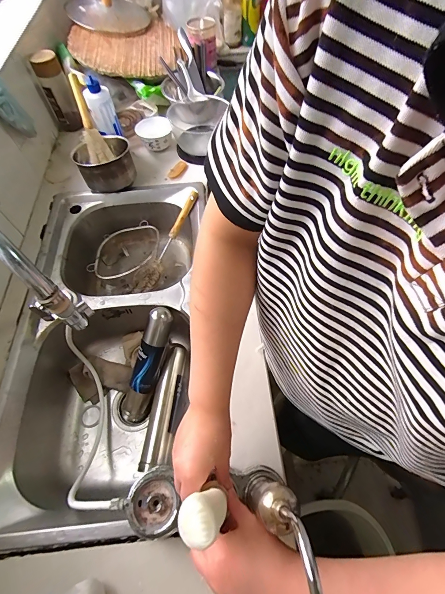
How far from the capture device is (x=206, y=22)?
99.8 centimetres

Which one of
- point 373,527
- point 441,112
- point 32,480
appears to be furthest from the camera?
point 373,527

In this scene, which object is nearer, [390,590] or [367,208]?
[367,208]

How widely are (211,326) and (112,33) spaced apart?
1.189m

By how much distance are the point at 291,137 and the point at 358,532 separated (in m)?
0.972

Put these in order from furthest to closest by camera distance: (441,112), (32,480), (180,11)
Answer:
1. (180,11)
2. (32,480)
3. (441,112)

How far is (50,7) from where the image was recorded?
95.7cm

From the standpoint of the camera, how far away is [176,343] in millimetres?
753

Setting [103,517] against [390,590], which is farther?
[103,517]

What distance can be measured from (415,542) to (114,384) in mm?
1022

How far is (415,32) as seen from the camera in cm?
13.9

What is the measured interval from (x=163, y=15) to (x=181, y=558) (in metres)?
1.567

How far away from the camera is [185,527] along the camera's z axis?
0.772ft

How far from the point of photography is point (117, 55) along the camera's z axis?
95.5cm

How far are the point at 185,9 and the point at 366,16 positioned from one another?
133.6 centimetres

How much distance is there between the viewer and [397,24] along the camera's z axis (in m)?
0.141

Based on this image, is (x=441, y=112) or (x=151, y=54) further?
(x=151, y=54)

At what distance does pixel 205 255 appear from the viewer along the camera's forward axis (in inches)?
13.05

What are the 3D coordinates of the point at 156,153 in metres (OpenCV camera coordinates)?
(-0.200, -0.435, 0.898)

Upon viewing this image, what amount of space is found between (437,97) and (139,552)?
0.603m

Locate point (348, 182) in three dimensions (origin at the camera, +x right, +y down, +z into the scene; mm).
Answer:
(85, -78, 198)

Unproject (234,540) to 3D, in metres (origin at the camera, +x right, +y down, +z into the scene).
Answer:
(0.013, 0.262, 0.344)

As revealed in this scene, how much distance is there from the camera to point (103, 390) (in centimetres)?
74.1
